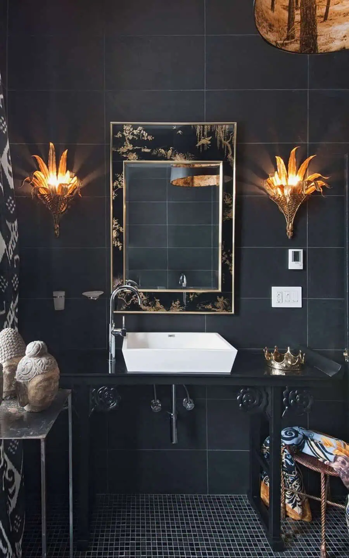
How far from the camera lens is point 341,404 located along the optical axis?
248 cm

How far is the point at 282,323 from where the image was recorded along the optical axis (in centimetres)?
250

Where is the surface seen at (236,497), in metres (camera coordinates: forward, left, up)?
(2.46, -0.36, -1.26)

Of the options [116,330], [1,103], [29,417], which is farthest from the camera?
[116,330]

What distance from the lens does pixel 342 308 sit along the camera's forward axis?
2498 millimetres

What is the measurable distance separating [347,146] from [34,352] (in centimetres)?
205

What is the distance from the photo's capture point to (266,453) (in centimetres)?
225

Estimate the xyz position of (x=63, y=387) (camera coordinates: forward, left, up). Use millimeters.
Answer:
(2012, 524, -516)

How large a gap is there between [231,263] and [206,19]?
1413 millimetres

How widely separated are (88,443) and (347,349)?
4.84 ft

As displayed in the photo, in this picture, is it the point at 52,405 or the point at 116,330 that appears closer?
the point at 52,405

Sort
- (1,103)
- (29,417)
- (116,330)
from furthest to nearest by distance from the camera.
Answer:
(116,330)
(1,103)
(29,417)

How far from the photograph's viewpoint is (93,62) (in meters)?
2.45

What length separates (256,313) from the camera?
249 cm

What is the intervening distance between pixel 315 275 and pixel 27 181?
1.75 metres

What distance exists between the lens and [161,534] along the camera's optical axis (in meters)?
2.10

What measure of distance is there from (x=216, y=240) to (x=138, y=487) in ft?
4.94

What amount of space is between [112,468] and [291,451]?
102 centimetres

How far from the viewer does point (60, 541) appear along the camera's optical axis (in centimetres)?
205

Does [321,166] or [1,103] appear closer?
[1,103]

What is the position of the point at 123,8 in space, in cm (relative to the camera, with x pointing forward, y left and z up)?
(244, 29, 155)

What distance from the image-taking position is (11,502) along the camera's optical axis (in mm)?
1872

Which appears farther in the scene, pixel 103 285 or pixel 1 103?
pixel 103 285
